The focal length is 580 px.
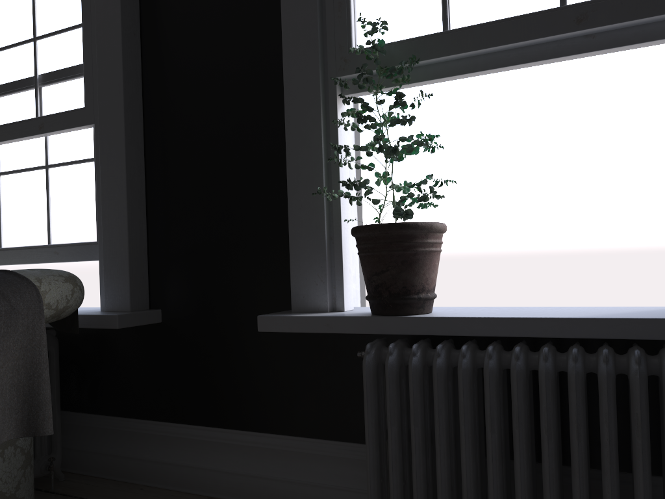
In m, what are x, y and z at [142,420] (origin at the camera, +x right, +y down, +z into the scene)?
(-1.01, 0.84, 3.05)

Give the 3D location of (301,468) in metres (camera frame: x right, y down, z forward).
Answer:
(-0.14, 0.94, 2.62)

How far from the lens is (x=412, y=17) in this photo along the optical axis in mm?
2311

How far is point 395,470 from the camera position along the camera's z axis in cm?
204

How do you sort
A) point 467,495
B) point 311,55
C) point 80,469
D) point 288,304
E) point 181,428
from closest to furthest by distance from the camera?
point 467,495
point 311,55
point 288,304
point 181,428
point 80,469

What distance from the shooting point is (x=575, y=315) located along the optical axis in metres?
1.93

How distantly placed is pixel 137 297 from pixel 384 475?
5.09ft

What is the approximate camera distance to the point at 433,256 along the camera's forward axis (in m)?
2.15

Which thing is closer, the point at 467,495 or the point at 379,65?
the point at 467,495

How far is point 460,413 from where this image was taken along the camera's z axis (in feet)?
6.38

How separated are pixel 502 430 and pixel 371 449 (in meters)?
0.47

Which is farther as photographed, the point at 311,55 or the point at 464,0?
the point at 311,55

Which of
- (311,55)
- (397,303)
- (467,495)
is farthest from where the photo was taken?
(311,55)

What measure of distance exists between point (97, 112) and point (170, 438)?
174 cm

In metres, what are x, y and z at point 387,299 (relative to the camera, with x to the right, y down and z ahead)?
(0.20, 0.14, 2.13)

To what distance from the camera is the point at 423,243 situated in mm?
2108

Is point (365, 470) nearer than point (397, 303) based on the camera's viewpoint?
No

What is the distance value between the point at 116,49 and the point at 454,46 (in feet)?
5.71

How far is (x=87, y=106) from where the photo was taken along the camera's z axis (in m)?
3.06

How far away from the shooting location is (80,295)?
2.27 m

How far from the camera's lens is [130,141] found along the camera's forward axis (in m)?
2.95

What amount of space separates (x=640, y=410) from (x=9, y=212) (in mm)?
3429

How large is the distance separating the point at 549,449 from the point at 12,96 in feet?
11.0
